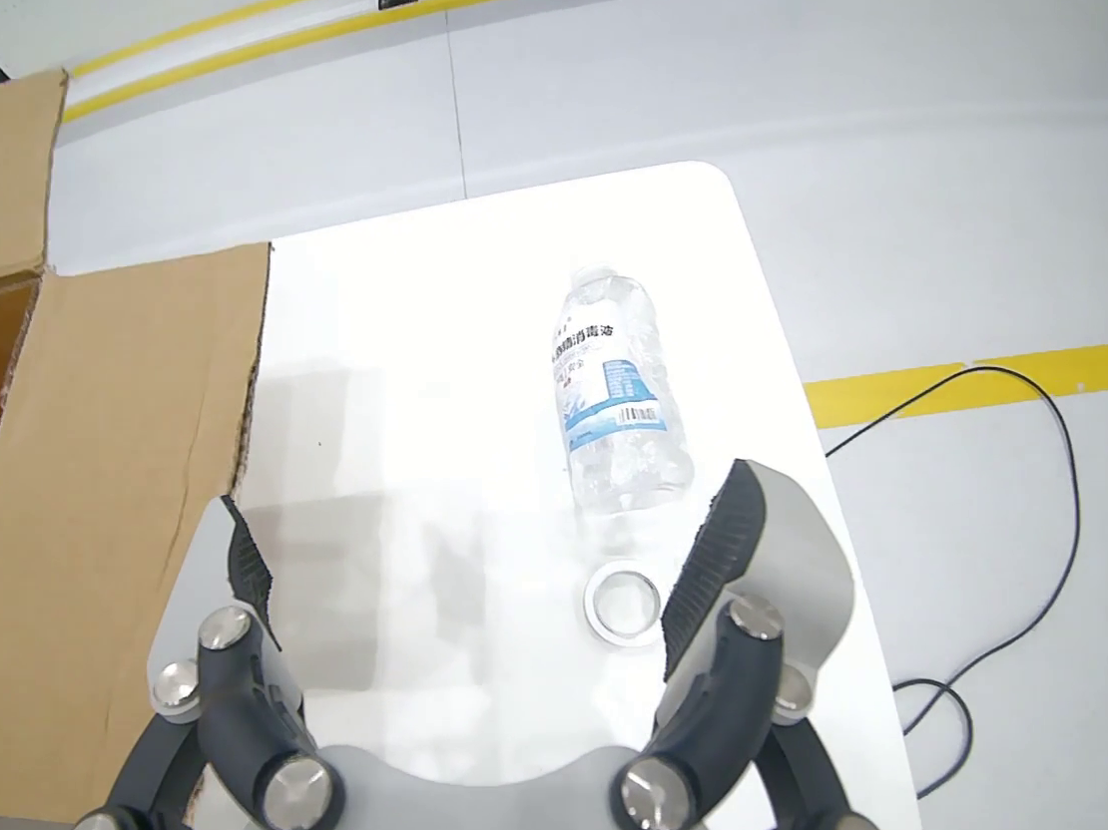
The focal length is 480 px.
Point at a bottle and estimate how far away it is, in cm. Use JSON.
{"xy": [618, 414], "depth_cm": 26.2}
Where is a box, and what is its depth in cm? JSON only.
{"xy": [50, 462], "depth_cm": 18.2}
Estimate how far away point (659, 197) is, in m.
0.379
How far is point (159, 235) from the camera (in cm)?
132.8
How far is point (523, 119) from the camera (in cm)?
127.4
